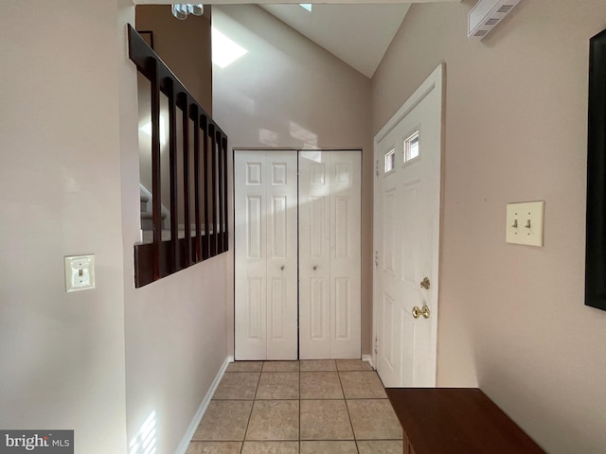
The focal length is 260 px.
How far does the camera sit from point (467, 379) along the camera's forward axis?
1.01 meters

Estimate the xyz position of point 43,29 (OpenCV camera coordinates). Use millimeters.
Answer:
(-826, -627, 832)

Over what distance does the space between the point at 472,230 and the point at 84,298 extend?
1.41 metres

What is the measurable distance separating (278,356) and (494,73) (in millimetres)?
2579

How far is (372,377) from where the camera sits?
225cm

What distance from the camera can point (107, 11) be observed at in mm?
928

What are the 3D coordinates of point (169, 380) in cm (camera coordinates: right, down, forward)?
(-70, 81, 137)

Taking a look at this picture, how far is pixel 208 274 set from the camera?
6.60 feet

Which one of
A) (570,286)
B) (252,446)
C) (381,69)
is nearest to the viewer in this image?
(570,286)

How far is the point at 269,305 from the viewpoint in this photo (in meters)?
2.53

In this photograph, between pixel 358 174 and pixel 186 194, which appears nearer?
pixel 186 194

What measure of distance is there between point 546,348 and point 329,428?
149 cm

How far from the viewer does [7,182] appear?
0.78 metres

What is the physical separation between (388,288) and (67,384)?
181 cm

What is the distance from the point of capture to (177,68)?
8.03ft

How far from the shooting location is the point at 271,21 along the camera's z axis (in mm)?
2410

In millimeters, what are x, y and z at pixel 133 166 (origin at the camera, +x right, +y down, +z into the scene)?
(-686, -244, 1062)

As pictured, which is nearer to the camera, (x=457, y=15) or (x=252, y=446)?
(x=457, y=15)

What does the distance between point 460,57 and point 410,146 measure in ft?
1.96

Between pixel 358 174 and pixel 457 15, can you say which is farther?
pixel 358 174

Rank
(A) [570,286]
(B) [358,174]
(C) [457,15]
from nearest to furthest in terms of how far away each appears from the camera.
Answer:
(A) [570,286] → (C) [457,15] → (B) [358,174]

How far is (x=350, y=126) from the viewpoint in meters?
2.46

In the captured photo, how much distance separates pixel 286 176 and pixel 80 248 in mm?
1788
